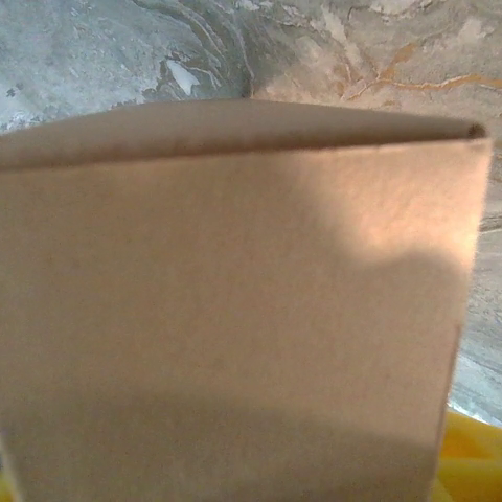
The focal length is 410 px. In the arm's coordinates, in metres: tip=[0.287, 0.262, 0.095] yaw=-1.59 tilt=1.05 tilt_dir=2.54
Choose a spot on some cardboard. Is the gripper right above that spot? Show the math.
Cardboard: at (207, 297)
Where the gripper would land: (469, 171)
Error right in the image ≈ -0.015 m
Error up in the image ≈ 0.053 m (measured in the arm's xy plane; from this camera angle, the point appears below the landing spot)
Image right, in the arm's axes = (cos(yaw), sin(yaw)) = (cos(-1.59), sin(-1.59)) = (-0.019, -1.000)
Image up, in the arm's axes = (-sin(yaw), cos(yaw)) = (1.000, -0.019)
Move = error right × image right + error up × image up = -0.015 × (-0.019, -1.000) + 0.053 × (1.000, -0.019) = (0.053, 0.014) m
Goal = tip + move = (0.287, 0.262) + (0.053, 0.014) = (0.340, 0.276) m
Distance to move = √(0.053² + 0.014²) = 0.055 m
Lined up (within 0.02 m)? 0.055 ≥ 0.02, so no
